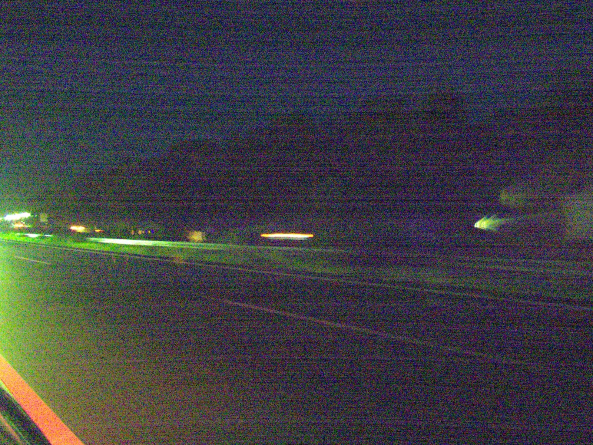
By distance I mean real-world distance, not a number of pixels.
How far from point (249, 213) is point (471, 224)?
30929 millimetres

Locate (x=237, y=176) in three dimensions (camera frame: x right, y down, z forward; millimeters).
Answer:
(-8945, -6663, 55643)

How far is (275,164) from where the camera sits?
52.9 meters

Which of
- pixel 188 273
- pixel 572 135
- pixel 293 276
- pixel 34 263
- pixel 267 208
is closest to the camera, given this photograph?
pixel 293 276

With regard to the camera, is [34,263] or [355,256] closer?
[355,256]

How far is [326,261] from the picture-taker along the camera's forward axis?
1251 centimetres

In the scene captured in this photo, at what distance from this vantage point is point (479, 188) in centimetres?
3197

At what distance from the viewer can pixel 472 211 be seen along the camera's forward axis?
31223 mm

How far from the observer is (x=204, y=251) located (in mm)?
18051

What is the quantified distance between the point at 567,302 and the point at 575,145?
26.2 meters

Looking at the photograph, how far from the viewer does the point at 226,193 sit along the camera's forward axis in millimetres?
55500

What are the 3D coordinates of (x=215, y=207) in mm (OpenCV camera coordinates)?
(-12354, -2286, 56441)

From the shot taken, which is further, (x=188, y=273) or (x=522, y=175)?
(x=522, y=175)

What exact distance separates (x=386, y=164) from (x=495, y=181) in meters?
10.7

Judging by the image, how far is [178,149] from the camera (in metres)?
72.7

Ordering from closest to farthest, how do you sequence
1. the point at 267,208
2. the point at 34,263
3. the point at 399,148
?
the point at 34,263
the point at 399,148
the point at 267,208

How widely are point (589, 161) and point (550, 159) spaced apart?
92.8 inches

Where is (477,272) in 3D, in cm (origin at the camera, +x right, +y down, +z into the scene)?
(482, 130, 982)

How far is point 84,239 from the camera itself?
30.8 m

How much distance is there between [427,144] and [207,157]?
3788cm

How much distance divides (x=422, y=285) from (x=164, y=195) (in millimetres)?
64783

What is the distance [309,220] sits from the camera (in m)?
44.7

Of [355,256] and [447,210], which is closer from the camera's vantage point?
[355,256]
